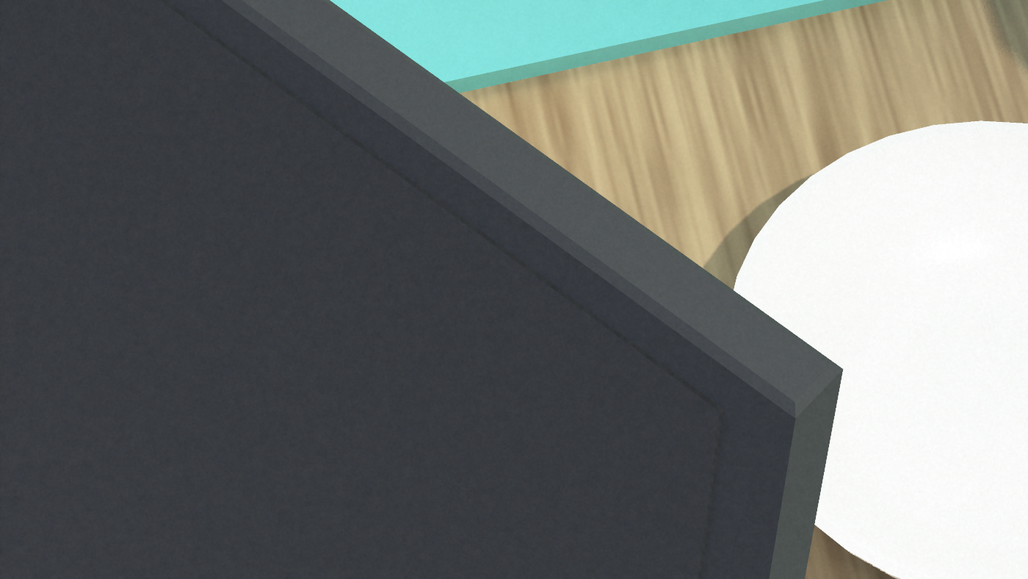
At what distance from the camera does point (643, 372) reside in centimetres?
38.0

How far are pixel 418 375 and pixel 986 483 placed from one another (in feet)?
1.676

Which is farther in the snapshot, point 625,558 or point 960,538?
point 960,538

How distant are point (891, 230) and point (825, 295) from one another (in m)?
0.027

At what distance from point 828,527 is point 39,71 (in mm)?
463

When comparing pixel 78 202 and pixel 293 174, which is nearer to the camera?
pixel 293 174

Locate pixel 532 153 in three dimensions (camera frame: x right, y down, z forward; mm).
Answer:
(2, -15, 380)

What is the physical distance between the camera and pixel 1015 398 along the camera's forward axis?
0.927 metres

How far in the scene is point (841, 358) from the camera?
93.1 centimetres

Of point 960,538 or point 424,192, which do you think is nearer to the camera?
point 424,192

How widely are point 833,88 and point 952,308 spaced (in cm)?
8.0

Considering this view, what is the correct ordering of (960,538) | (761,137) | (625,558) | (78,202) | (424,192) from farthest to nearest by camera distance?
(761,137)
(960,538)
(78,202)
(625,558)
(424,192)

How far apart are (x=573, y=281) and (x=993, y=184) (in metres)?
0.582

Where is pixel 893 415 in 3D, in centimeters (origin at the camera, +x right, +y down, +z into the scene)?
(9.9, 3.3, 92.3)

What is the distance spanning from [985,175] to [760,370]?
59.0cm

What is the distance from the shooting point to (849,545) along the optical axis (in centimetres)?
87.1

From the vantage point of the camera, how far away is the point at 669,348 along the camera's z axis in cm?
37.3

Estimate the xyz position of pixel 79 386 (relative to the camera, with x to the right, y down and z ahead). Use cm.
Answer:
(-6.3, 1.4, 50.8)

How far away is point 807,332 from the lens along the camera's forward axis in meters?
0.929

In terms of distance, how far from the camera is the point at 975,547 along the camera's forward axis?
900mm

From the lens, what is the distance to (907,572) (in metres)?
0.868

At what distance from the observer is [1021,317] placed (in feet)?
3.085

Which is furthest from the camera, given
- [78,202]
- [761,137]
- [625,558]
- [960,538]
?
[761,137]
